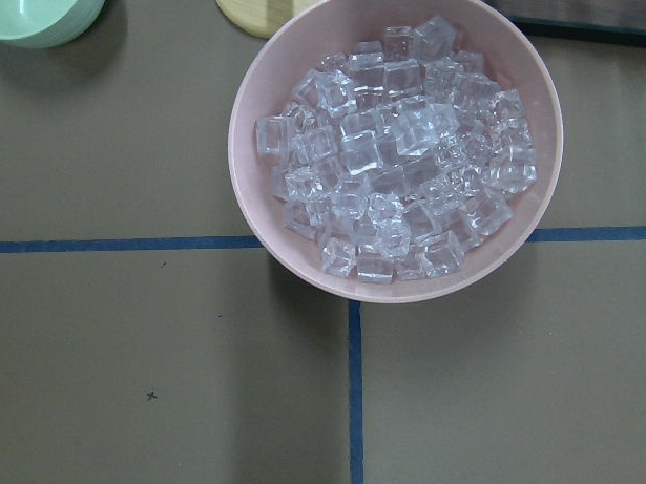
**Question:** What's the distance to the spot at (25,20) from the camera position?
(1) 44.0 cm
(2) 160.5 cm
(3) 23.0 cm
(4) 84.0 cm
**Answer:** 1

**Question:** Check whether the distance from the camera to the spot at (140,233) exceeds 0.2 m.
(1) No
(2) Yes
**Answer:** 2

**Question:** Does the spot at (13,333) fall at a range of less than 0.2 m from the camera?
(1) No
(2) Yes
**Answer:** 1

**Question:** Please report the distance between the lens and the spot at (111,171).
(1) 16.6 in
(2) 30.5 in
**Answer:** 1

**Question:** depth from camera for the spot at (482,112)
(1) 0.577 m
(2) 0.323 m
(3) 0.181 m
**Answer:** 2

